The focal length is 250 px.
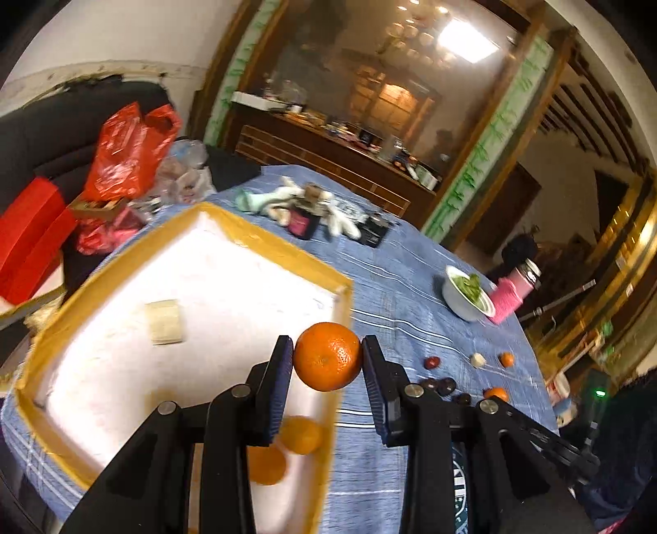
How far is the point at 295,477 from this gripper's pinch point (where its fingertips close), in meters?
0.132

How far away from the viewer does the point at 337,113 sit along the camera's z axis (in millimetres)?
1213

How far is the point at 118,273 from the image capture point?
0.176 meters

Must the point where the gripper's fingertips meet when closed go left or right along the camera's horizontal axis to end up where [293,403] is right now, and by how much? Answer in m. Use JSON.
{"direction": "left", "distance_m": 0.031}

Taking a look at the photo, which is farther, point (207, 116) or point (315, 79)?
point (207, 116)

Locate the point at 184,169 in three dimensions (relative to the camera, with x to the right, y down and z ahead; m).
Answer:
(-0.574, -0.431, 0.834)

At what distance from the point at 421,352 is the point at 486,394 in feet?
0.470

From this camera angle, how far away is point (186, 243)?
11.17 inches

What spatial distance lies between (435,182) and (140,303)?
4.274 ft

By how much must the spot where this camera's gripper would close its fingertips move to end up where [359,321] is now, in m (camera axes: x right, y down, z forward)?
(0.044, 0.027, 0.210)

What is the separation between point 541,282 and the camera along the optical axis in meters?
2.638

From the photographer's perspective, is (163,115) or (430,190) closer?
(163,115)

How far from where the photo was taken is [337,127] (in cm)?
122.0

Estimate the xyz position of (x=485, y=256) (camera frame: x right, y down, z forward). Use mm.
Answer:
(3027, -383, 4160)

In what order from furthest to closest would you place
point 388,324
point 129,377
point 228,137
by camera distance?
1. point 228,137
2. point 388,324
3. point 129,377

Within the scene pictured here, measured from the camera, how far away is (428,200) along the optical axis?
1211 mm

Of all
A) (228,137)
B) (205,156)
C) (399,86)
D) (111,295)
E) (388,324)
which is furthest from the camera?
(228,137)

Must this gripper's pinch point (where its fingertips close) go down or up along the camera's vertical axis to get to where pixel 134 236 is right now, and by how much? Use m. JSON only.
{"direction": "up", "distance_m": 0.084}

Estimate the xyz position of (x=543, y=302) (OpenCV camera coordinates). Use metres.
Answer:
(2.802, 0.343, 2.360)

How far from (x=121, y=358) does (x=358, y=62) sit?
5.116 ft

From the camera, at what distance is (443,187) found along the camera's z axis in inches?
46.08

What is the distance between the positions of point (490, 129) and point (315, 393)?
5.072ft

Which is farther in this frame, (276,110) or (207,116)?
(207,116)

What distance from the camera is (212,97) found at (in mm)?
1156

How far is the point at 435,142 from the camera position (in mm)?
1173

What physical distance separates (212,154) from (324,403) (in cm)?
126.0

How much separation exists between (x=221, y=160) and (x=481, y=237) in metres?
4.694
